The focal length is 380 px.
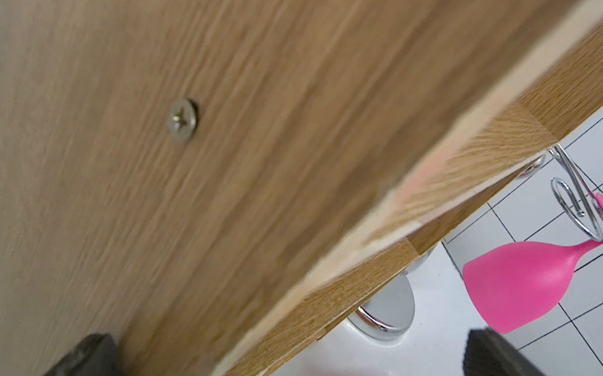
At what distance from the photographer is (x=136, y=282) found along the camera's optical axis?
0.088 meters

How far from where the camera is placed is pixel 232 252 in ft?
0.226

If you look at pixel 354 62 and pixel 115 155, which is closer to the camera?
pixel 354 62

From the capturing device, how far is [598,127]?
706 millimetres

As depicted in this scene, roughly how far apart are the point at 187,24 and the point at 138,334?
65 millimetres

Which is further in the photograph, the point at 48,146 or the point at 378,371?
the point at 378,371

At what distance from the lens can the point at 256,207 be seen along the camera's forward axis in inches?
2.53

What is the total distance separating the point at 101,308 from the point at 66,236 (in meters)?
0.028

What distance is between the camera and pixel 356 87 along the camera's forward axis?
5.2 cm

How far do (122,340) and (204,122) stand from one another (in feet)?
0.188

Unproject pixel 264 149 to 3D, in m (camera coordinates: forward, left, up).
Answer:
(0.062, 0.006, 0.006)

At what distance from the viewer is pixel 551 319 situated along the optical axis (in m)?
0.751

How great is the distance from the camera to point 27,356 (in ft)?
0.471

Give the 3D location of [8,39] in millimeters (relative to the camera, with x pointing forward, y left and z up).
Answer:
(133, 111, 52)

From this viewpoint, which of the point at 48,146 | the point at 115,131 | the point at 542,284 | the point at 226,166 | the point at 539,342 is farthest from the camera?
the point at 539,342

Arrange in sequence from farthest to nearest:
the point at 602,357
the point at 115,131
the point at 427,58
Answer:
the point at 602,357 > the point at 115,131 > the point at 427,58

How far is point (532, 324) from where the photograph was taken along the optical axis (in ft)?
2.527

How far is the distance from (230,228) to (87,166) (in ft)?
0.189

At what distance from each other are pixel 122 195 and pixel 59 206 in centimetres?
4.1

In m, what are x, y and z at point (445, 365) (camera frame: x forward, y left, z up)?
(0.599, -0.201, -0.229)

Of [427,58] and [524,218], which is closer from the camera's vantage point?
[427,58]

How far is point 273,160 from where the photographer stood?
6.1cm

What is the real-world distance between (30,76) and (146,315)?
0.302 ft
